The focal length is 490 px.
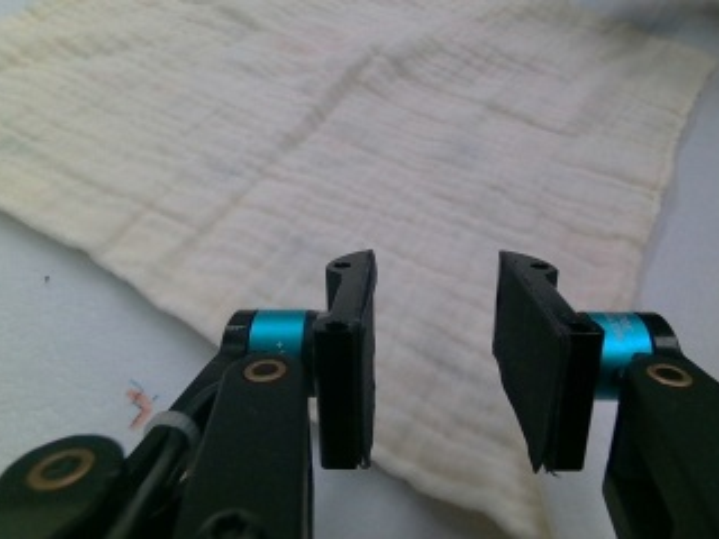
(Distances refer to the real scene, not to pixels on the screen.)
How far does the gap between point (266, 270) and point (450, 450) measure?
8.0 cm

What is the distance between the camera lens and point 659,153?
8.55 inches

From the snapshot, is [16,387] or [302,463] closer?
[302,463]

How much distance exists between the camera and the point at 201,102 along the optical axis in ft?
0.698

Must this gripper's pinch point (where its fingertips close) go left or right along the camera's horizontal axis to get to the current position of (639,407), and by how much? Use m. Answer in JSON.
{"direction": "right", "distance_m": 0.021}

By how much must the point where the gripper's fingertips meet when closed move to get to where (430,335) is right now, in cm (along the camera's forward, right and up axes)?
(3.8, 0.6, -1.3)

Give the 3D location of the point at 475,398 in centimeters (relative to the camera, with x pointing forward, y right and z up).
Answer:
(13.9, 3.4, -3.7)

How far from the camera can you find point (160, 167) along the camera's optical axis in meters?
0.187

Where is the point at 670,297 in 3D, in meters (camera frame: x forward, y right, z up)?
(0.167, 0.111, -0.010)

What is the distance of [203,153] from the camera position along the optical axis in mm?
193

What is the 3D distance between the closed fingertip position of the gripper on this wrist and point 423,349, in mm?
39

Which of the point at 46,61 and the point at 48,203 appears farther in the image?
the point at 46,61

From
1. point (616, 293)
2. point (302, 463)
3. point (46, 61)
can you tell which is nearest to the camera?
point (302, 463)

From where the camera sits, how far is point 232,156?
0.193 m

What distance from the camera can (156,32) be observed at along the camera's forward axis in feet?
0.797

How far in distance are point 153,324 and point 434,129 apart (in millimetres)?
139

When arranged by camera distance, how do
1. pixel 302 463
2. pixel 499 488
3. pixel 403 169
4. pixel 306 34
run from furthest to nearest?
pixel 306 34 > pixel 403 169 > pixel 499 488 > pixel 302 463

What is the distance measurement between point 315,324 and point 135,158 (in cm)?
14.7

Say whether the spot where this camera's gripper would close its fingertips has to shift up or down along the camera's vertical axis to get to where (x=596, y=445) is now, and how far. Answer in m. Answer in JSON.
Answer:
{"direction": "down", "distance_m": 0.038}

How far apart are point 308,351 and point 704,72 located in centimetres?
30.5

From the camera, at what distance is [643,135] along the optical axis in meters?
0.224

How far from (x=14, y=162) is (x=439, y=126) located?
0.165 metres

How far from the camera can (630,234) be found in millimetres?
184

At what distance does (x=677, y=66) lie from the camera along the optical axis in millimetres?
268

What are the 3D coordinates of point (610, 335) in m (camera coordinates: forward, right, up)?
(0.076, 0.040, -0.011)

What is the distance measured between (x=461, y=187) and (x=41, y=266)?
0.484ft
